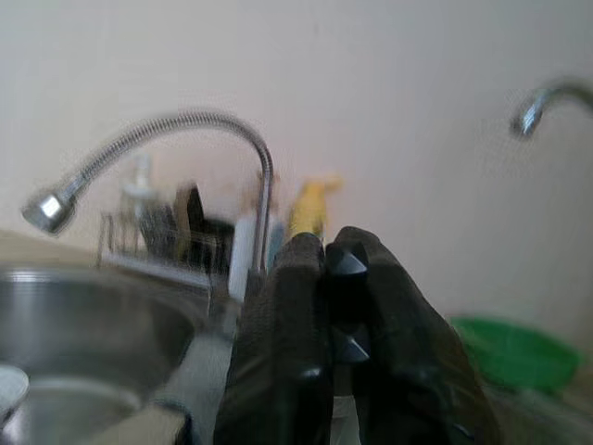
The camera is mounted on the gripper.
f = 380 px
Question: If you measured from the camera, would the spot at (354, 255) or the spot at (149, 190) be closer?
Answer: the spot at (354, 255)

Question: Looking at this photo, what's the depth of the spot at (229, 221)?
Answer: roughly 61 centimeters

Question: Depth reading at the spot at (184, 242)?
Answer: roughly 56 centimeters

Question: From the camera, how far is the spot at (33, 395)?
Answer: roughly 48 centimeters

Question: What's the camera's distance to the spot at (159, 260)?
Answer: roughly 56 centimeters

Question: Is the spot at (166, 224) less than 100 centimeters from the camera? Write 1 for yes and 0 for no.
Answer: 1

